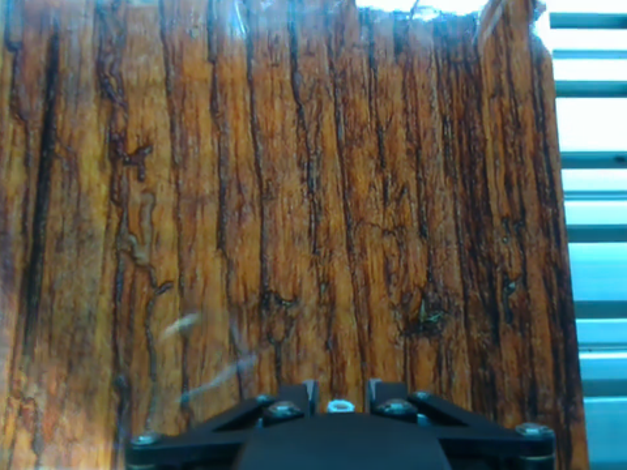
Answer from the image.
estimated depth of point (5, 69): 0.320 m
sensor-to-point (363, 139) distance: 0.311 m
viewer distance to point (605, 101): 0.311 m
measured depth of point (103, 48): 0.320 m
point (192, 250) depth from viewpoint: 0.305 m
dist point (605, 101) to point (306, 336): 0.204 m
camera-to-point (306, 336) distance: 0.298 m
